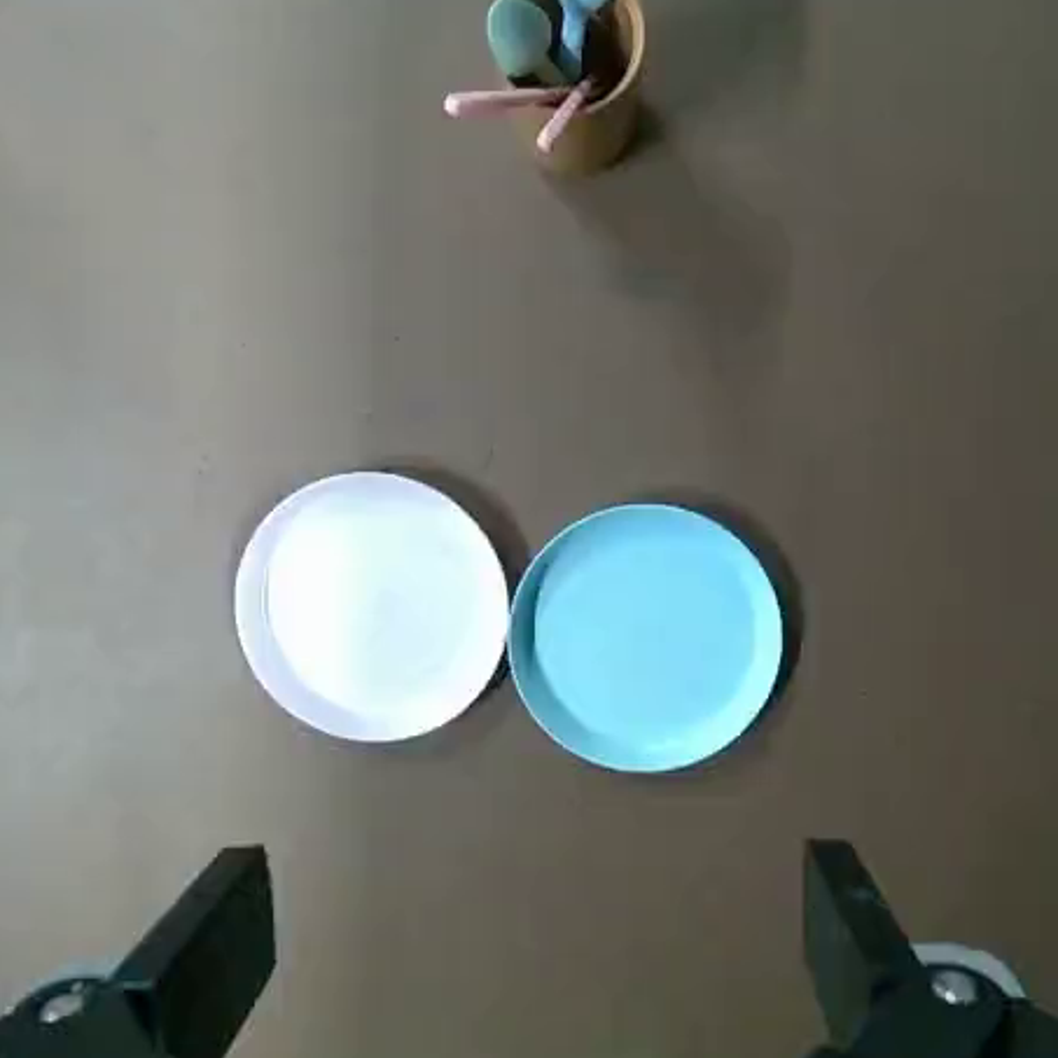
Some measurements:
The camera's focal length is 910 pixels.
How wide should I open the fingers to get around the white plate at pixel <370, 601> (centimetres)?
18.5 cm
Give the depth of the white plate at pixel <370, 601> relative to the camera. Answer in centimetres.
61.7 cm
